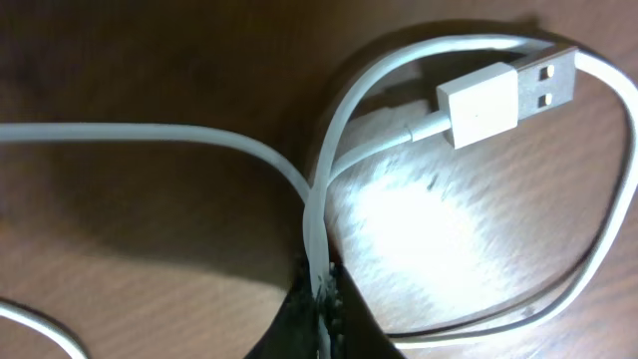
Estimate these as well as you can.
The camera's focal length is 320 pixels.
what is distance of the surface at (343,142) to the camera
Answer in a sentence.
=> By my estimate, the surface at (343,142) is 7.5cm from the camera.
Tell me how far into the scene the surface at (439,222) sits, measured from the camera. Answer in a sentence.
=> The distance from the camera to the surface at (439,222) is 8.8cm.
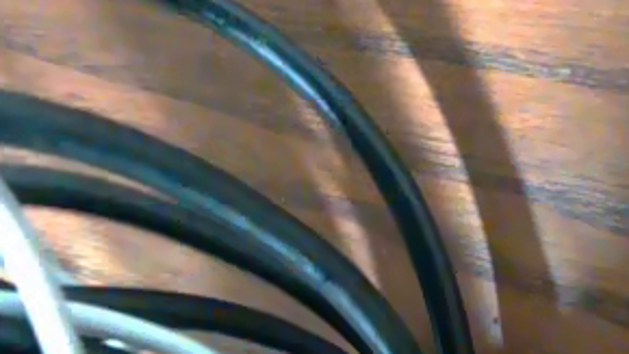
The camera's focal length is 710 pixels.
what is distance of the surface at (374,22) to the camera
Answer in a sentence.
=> By my estimate, the surface at (374,22) is 10.0cm from the camera.
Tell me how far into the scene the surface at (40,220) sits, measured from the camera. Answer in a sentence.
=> The distance from the camera to the surface at (40,220) is 13.7cm.
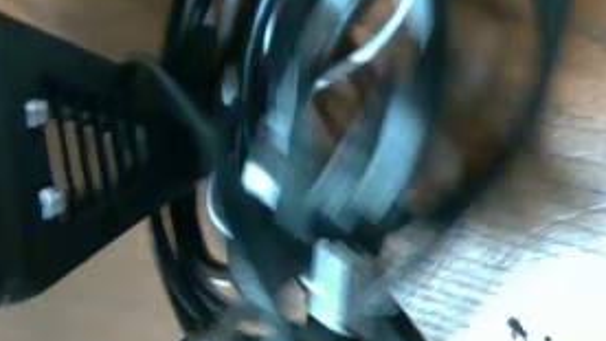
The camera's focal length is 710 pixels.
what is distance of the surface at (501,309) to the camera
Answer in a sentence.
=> By my estimate, the surface at (501,309) is 18.8cm from the camera.
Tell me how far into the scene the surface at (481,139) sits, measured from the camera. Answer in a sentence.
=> The distance from the camera to the surface at (481,139) is 18.5cm.
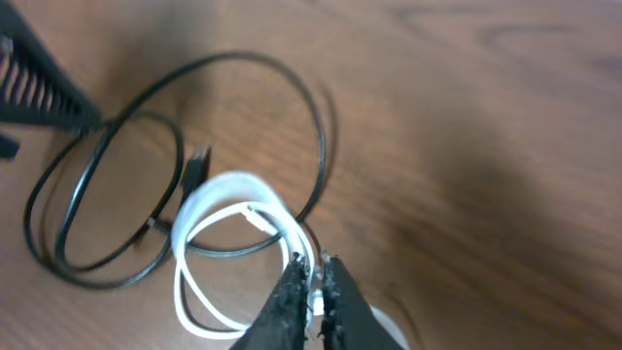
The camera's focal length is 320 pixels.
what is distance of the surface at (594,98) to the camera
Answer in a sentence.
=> By my estimate, the surface at (594,98) is 27.7cm from the camera.
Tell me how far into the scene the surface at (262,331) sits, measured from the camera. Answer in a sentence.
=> The distance from the camera to the surface at (262,331) is 6.1cm.
